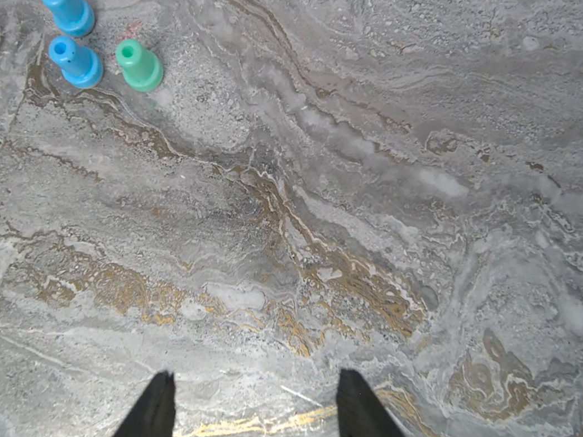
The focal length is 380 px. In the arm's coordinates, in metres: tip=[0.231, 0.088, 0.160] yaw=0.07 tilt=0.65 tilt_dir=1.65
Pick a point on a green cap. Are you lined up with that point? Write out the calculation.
Green cap: pixel (143, 70)
Going straight down, the gripper lands at: (263, 309)
Error right in the picture ≈ -0.077 m
Error up in the picture ≈ 0.142 m
Picture right, in the arm's axes = (cos(yaw), sin(yaw)) = (cos(0.07), sin(0.07)) = (0.998, 0.070)
Picture up, in the arm's axes = (-sin(yaw), cos(yaw)) = (-0.070, 0.998)
Move = error right · picture right + error up · picture up = -0.077 · (0.998, 0.070) + 0.142 · (-0.070, 0.998) = (-0.087, 0.136) m
Goal = tip + move = (0.231, 0.088) + (-0.087, 0.136) = (0.144, 0.224) m
Distance to move = √((-0.087)² + 0.136²) = 0.161 m
Lined up (within 0.02 m)? 0.161 ≥ 0.02, so no
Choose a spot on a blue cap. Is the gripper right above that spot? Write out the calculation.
Blue cap: pixel (80, 66)
Going straight down, the gripper lands at: (263, 309)
Error right in the picture ≈ -0.120 m
Error up in the picture ≈ 0.146 m
Picture right, in the arm's axes = (cos(yaw), sin(yaw)) = (cos(0.07), sin(0.07)) = (0.998, 0.070)
Picture up, in the arm's axes = (-sin(yaw), cos(yaw)) = (-0.070, 0.998)
Move = error right · picture right + error up · picture up = -0.120 · (0.998, 0.070) + 0.146 · (-0.070, 0.998) = (-0.130, 0.137) m
Goal = tip + move = (0.231, 0.088) + (-0.130, 0.137) = (0.101, 0.225) m
Distance to move = √((-0.130)² + 0.137²) = 0.189 m
Lined up (within 0.02 m)? 0.189 ≥ 0.02, so no
